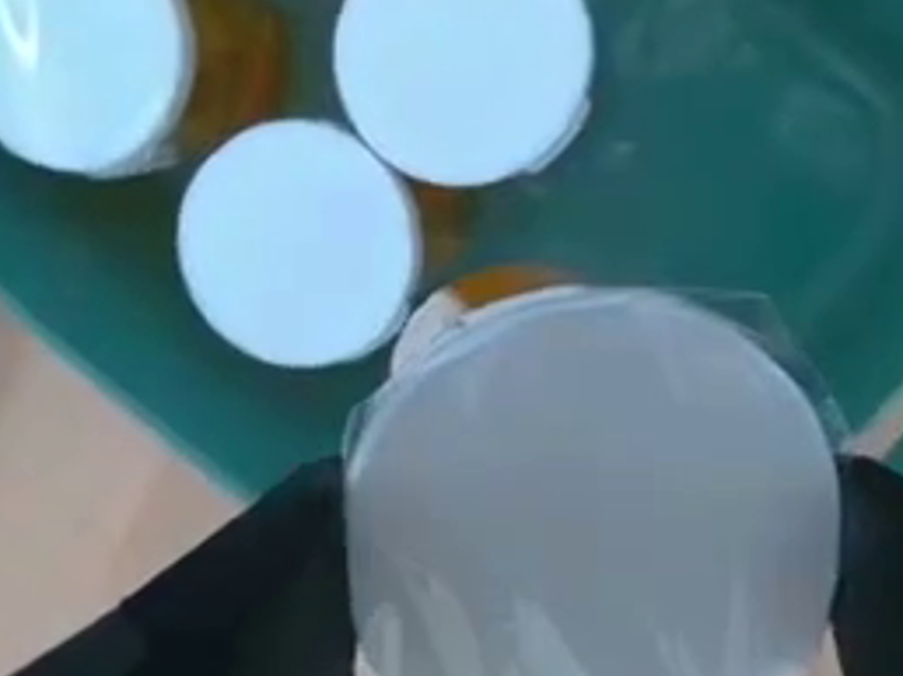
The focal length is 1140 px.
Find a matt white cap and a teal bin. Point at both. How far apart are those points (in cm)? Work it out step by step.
Matt white cap: at (295, 222), depth ≈ 20.0 cm
Teal bin: at (848, 152), depth ≈ 24.9 cm
Offset in the image plane ≈ 11.4 cm
Depth offset = 24.9 - 20.0 = 4.9 cm
Straight-line distance = √(offset in the image plane² + depth offset²) = √(11.4² + 4.9²) = 12.4 cm
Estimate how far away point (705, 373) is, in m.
0.096
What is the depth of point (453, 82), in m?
0.192
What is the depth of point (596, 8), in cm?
25.3
